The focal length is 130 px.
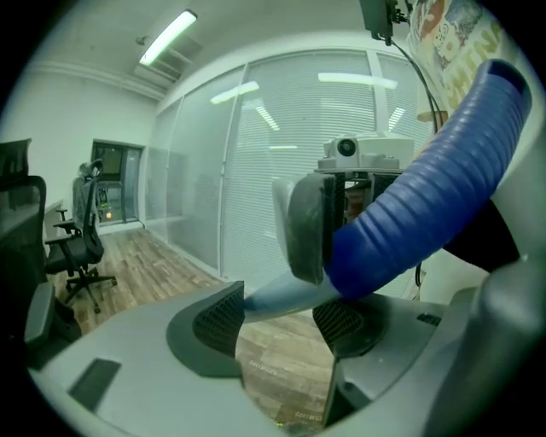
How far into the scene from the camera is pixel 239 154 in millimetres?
1051

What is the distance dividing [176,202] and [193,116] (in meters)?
1.182

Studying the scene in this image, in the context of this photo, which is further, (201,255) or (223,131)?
(201,255)

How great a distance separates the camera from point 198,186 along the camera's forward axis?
1278 mm

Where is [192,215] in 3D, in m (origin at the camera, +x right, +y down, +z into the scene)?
(-1.019, -0.040, 1.382)

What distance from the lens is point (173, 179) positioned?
1477 mm

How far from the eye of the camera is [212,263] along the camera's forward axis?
1.357 meters

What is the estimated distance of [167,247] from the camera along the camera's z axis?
5.565 feet

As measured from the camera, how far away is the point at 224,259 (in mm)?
1278

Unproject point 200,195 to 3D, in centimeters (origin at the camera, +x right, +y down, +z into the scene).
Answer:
(-85.0, -25.3, 128.2)

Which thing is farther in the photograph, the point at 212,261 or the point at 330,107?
the point at 212,261

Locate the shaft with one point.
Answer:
(281, 295)

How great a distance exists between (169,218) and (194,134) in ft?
4.154

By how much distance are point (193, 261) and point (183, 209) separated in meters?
0.699

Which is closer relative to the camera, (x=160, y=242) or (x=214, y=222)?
(x=214, y=222)

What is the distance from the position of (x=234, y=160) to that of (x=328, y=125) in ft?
2.706

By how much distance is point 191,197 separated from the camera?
1348mm

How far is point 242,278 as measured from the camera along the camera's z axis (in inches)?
48.09
